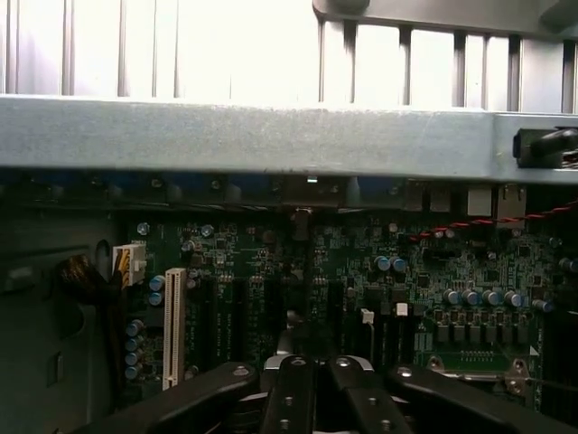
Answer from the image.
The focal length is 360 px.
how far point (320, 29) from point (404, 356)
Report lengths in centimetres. 23.0 cm
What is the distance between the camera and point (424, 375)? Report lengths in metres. 0.098 m
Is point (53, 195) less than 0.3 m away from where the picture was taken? yes
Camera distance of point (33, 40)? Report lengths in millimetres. 243 mm
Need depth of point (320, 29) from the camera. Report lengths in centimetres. 25.0 cm
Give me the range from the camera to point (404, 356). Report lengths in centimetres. 22.9 cm
